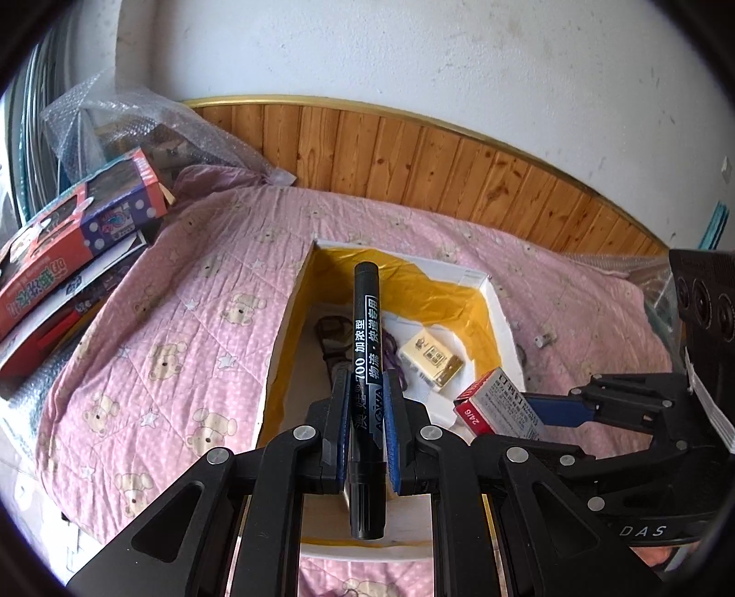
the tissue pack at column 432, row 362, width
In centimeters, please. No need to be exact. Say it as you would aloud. Seven centimetres
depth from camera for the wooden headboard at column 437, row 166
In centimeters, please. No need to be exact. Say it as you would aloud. Fifty-eight centimetres
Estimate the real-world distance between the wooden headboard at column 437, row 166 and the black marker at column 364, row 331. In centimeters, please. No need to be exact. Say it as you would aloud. Fifty-eight centimetres
